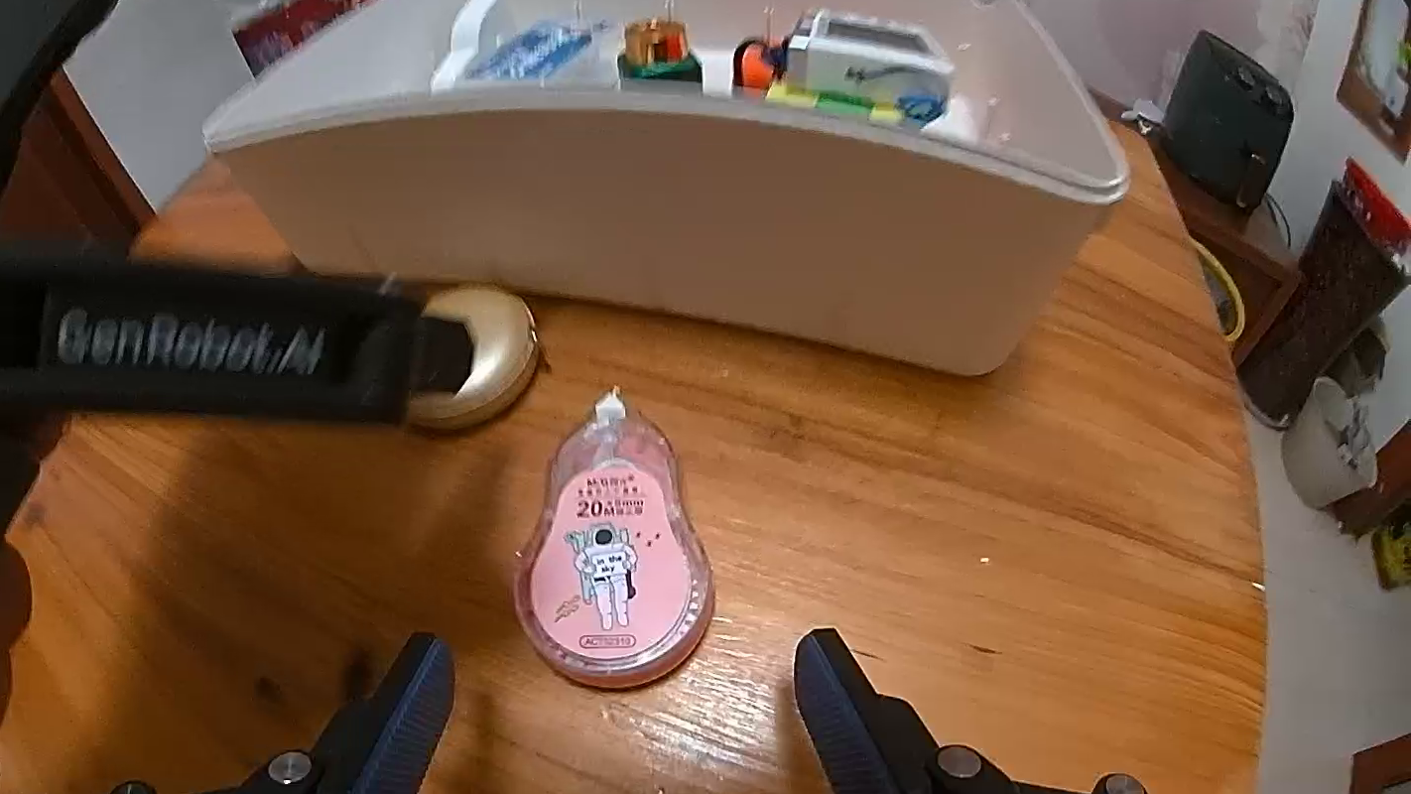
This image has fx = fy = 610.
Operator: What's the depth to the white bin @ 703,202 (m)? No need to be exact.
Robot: 0.14 m
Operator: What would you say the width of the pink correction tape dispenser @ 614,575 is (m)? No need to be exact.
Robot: 0.04 m
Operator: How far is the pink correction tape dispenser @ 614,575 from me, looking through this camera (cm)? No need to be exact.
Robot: 14 cm
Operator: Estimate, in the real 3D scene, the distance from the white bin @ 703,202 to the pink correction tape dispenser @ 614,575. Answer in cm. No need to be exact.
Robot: 10 cm
